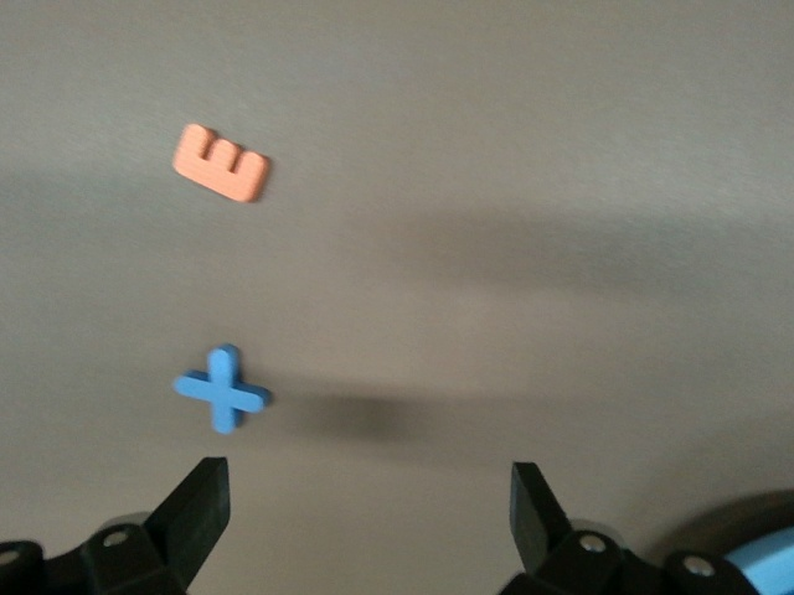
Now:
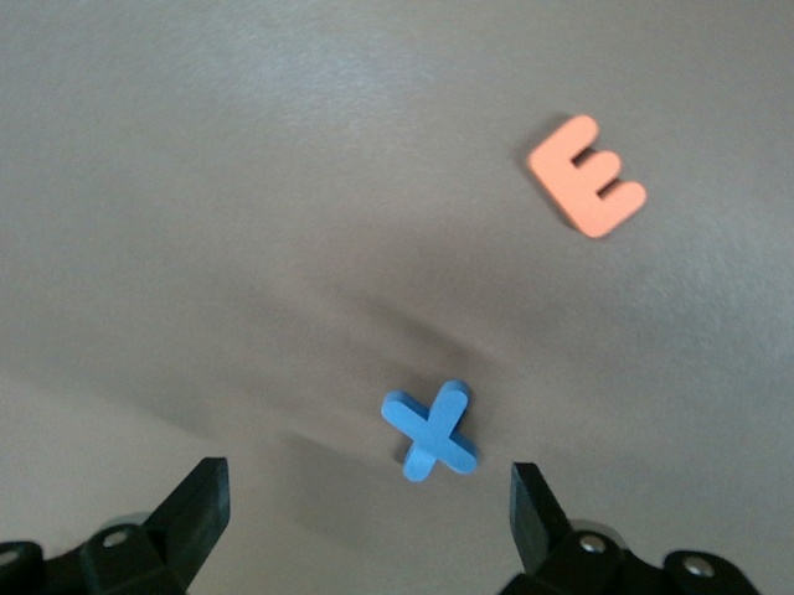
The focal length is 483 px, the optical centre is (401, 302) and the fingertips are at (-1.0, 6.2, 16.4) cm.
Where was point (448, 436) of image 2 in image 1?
[230, 386]
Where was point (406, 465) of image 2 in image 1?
[214, 422]
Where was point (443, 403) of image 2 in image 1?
[214, 363]
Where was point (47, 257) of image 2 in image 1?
out of view
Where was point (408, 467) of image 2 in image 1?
[216, 423]
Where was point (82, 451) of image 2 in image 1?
out of view
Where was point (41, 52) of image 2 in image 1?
out of view
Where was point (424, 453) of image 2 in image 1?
[219, 406]
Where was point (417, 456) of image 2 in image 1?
[217, 412]
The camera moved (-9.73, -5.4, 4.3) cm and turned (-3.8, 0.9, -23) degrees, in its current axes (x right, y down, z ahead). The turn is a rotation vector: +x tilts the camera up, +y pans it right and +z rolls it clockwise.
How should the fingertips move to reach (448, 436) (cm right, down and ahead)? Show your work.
Match in image 1: (230, 386)
Lens distortion: small
Without the rotation = (230, 386) rotated by (3.8, -0.9, 23) degrees = (209, 280)
Parallax in x = 209 - 448 = -239 px
Pixels from centre = 209 - 401 = -192 px
Depth = (focal length * move right - pixels from centre * move ahead) / parallax = (483 * (-9.73) - (-192) * 4.3) / (-239) = (-4699.59 - (-825.6)) / (-239) = -3873.99 / (-239) = 16.2 cm
Right of the camera = (x - centre x) * depth / focal length = (448 - 401) * 16.2 / 483 = 1.6 cm
Down from the camera = (y - centre y) * depth / focal length = (436 - 302) * 16.2 / 483 = 4.5 cm
Offset = (right, down, depth) - fingertips = (1.6, 4.5, 16.2) - (-1.0, 6.2, 16.4) = (2.6, -1.7, -0.2) cm
If I closed now, would that point be between the fingertips? maybe
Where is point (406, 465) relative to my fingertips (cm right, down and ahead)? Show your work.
Match in image 1: (214, 422)
Lens distortion: small
Without the rotation = (214, 422) rotated by (3.8, -0.9, 23) degrees = (181, 307)
Parallax in x = 181 - 406 = -225 px
Pixels from centre = 181 - 401 = -220 px
Depth = (focal length * move right - pixels from centre * move ahead) / parallax = (483 * (-9.73) - (-220) * 4.3) / (-225) = (-4699.59 - (-946)) / (-225) = -3753.59 / (-225) = 16.7 cm
Right of the camera = (x - centre x) * depth / focal length = (406 - 401) * 16.7 / 483 = 0.2 cm
Down from the camera = (y - centre y) * depth / focal length = (465 - 302) * 16.7 / 483 = 5.6 cm
Offset = (right, down, depth) - fingertips = (0.2, 5.6, 16.7) - (-1.0, 6.2, 16.4) = (1.2, -0.6, 0.3) cm
If I closed now, would that point be between the fingertips? yes
